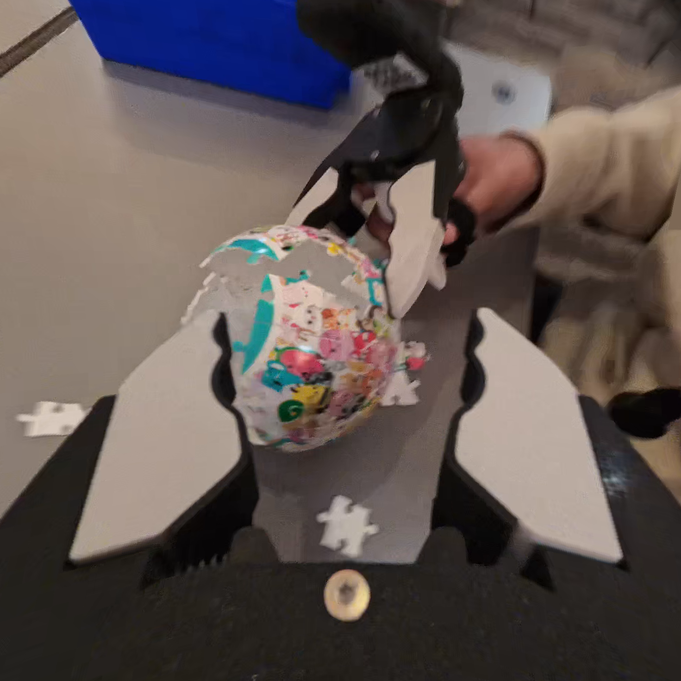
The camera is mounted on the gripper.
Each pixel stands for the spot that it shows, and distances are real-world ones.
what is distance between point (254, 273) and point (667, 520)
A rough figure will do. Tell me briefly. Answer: The 3D distance between point (254, 273) and point (667, 520) comes to 16 centimetres.
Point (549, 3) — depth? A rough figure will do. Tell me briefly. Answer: The z-distance from the camera to point (549, 3) is 212 centimetres.
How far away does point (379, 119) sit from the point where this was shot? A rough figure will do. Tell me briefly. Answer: Along the camera's viewing axis, point (379, 119) is 25 centimetres out.
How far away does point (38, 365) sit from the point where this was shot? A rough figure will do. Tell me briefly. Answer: The z-distance from the camera to point (38, 365) is 28 centimetres.
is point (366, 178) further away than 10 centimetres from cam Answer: yep
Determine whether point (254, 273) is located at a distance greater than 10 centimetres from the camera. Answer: yep
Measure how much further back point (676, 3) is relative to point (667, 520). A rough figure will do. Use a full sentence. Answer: The additional distance from the camera to point (676, 3), beyond point (667, 520), is 227 centimetres.
